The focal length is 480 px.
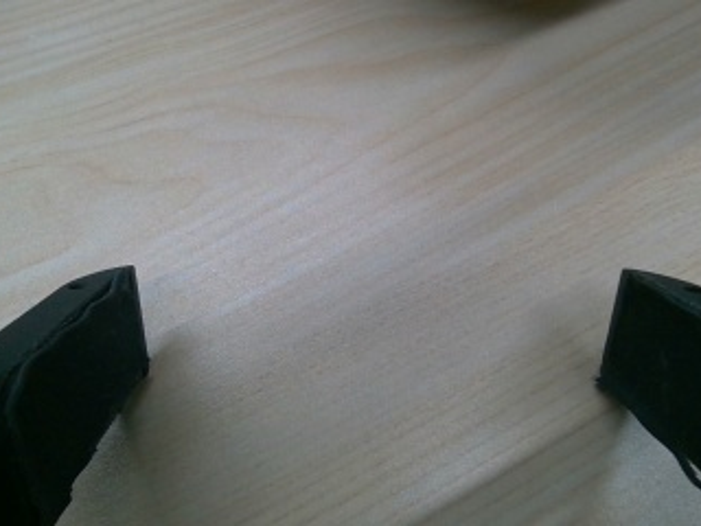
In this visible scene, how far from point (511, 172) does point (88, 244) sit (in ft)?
0.336

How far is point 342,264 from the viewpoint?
0.347 ft

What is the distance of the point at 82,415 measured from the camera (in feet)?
0.219

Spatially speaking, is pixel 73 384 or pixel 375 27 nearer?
pixel 73 384

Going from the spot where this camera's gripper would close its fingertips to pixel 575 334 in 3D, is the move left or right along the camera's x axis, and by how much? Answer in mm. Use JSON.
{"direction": "right", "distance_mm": 41}

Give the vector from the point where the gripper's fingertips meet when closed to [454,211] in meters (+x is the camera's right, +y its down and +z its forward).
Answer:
(0.019, -0.019, 0.001)

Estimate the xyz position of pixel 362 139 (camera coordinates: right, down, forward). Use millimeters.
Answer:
(3, -32, 122)

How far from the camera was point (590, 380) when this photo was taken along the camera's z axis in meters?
0.097

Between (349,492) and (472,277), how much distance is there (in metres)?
0.051

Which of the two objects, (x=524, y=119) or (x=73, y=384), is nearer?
(x=73, y=384)

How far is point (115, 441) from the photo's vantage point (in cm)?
8.7

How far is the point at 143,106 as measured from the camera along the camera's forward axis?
0.125 meters

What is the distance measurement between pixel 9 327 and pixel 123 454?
0.035 m

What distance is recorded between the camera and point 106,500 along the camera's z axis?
3.25 inches

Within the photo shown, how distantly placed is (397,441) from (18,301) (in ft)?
0.279

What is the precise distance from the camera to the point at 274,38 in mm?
139

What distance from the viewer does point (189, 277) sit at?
0.103 meters

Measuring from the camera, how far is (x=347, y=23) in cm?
14.3

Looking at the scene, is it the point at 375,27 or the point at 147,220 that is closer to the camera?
the point at 147,220

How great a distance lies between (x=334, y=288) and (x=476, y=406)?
1.47 inches

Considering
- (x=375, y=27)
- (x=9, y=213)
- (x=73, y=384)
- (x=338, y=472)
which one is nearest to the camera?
(x=73, y=384)

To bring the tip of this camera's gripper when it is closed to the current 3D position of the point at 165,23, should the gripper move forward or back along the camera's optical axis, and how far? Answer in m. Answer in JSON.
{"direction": "forward", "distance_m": 0.028}

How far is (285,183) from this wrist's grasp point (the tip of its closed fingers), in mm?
34

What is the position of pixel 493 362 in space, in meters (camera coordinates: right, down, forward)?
(0.029, 0.020, 0.097)

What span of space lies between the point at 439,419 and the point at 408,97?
0.084m

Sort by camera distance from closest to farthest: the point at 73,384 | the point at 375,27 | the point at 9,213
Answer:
the point at 73,384
the point at 9,213
the point at 375,27

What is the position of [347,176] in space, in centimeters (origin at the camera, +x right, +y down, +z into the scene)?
(-0.1, -2.1, 11.7)
